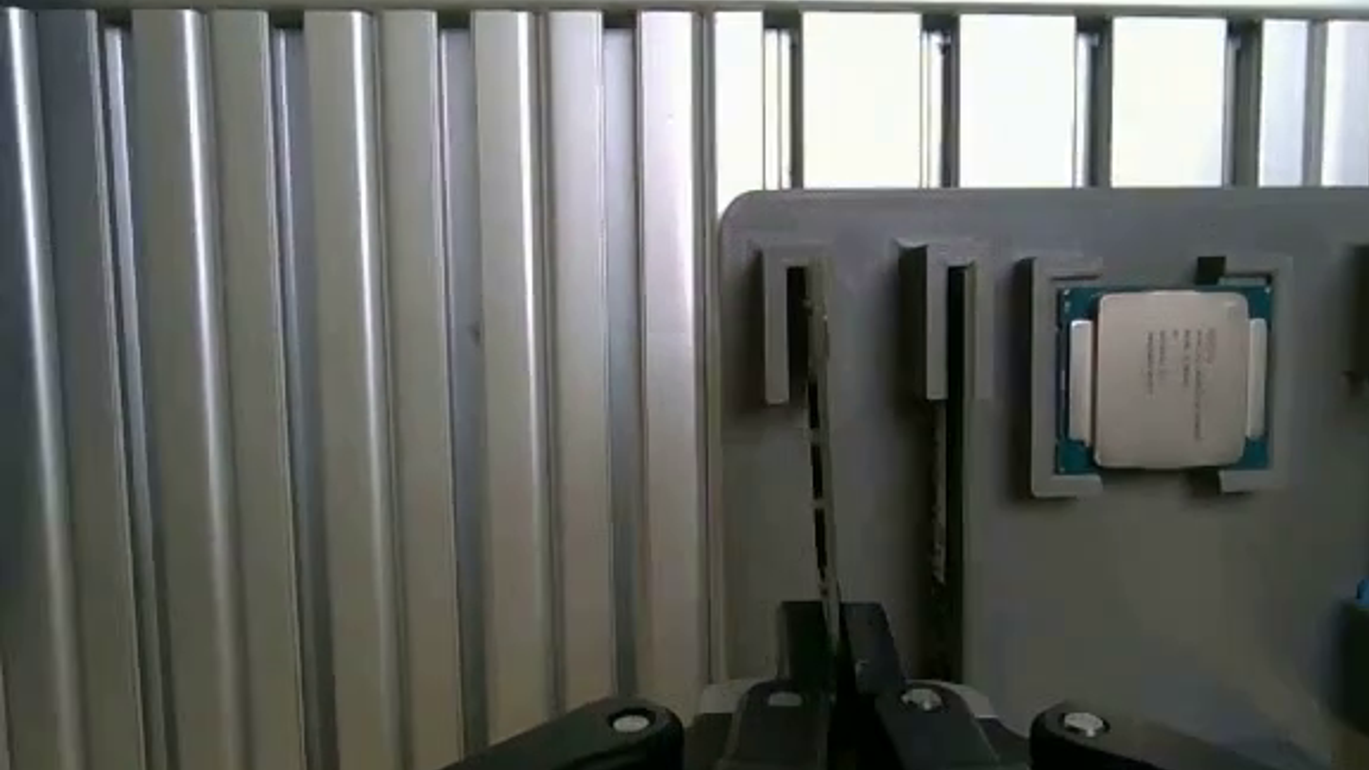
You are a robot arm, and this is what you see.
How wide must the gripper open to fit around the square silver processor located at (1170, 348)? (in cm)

~3.8 centimetres

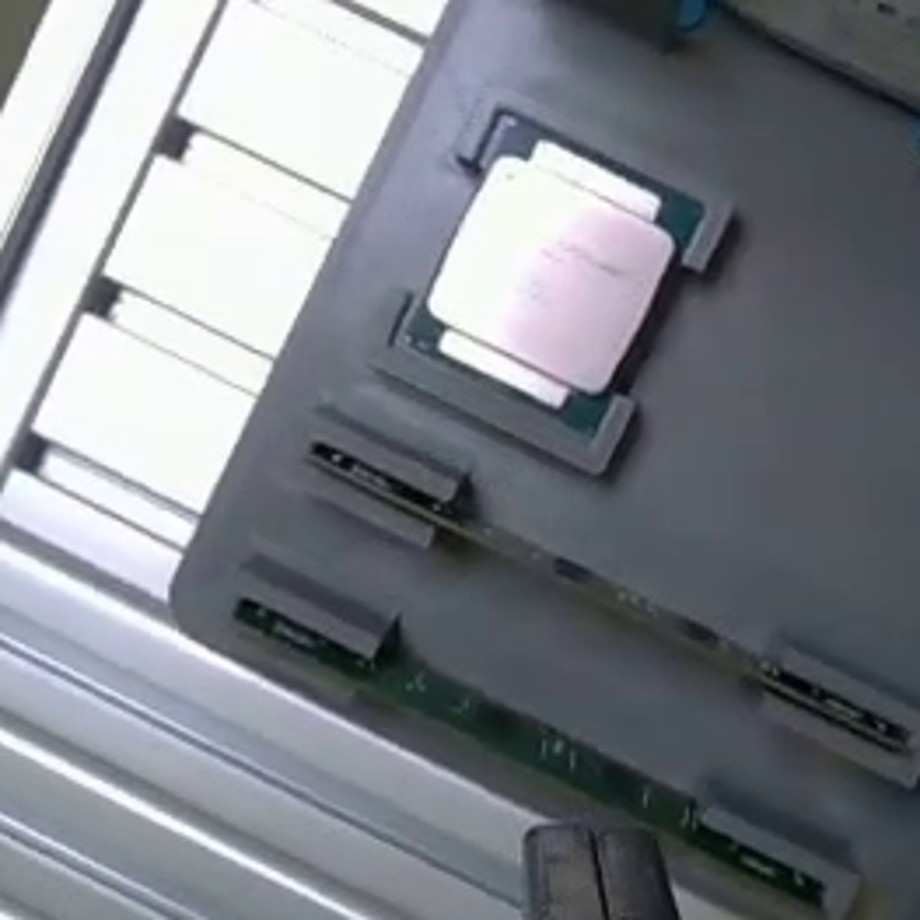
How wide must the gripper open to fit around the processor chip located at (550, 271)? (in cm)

~4.2 centimetres

